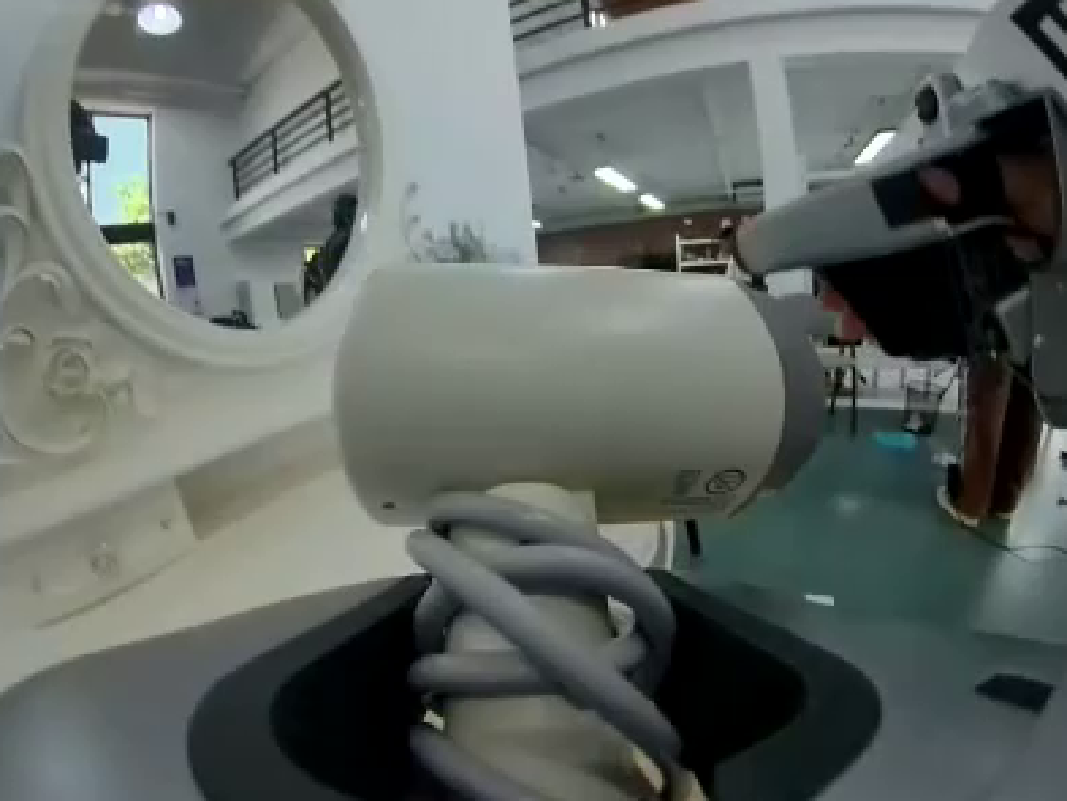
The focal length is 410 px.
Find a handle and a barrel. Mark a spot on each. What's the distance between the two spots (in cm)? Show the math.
Handle: pixel (544, 729), depth ≈ 5.9 cm
Barrel: pixel (566, 397), depth ≈ 8.8 cm
Gap in the image plane ≈ 5.7 cm
Depth gap = 8.8 − 5.9 = 2.9 cm
Distance = √(gap in the image plane² + depth gap²) = √(5.7² + 2.9²) = 6.4 cm
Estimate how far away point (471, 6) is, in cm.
89.5
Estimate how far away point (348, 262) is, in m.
0.62
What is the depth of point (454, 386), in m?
0.09
